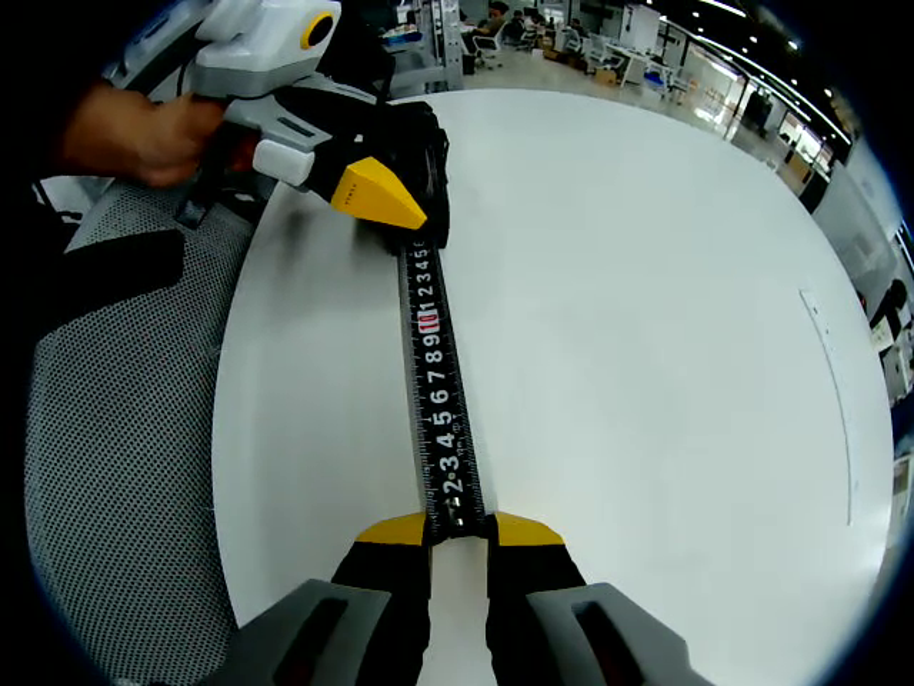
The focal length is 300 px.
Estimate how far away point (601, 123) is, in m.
0.274
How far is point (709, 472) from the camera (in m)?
0.124
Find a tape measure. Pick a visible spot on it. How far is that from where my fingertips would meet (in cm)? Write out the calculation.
Where the fingertips would meet: at (470, 501), depth ≈ 12.5 cm
Tape measure: at (454, 513), depth ≈ 10.6 cm
Forward = object depth - fingertip depth = 10.6 - 12.5 = -1.9 cm
Right of the fingertips ≈ -0.7 cm
Down from the fingertips ≈ -0.4 cm
Straight-line distance = √(forward² + right² + down²) = √((-1.9)² + (-0.7)² + (-0.4)²) = 2.1 cm
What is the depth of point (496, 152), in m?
0.231
